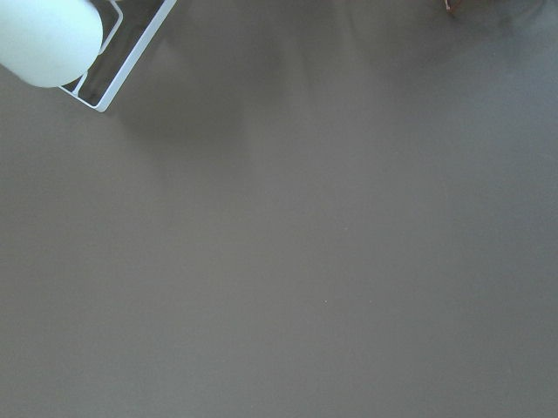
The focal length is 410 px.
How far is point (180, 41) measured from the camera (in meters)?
0.359

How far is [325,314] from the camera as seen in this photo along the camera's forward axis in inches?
13.58

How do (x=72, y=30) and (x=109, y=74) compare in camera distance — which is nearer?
(x=72, y=30)

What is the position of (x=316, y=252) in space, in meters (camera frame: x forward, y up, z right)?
(0.348, -0.035, 0.032)

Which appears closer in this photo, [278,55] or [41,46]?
[41,46]

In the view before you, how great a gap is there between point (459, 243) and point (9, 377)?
40.6cm

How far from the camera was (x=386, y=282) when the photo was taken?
34.5cm

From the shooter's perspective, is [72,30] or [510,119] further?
[510,119]

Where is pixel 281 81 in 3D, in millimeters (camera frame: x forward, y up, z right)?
(355, 114, 1)

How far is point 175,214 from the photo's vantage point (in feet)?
1.158

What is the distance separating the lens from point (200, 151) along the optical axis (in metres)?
0.355

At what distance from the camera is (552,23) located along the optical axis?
0.350m

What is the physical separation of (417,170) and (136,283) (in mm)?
261

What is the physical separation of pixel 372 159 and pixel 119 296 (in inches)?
9.79

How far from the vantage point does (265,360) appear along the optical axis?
34.4 cm

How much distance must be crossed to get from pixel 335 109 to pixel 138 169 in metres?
0.180

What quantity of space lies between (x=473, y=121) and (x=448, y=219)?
0.286ft

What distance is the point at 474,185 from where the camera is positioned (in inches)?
13.62

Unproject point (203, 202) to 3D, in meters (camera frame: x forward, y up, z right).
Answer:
(0.353, 0.008, -0.066)

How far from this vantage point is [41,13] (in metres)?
0.243

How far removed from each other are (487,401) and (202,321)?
24.8 cm
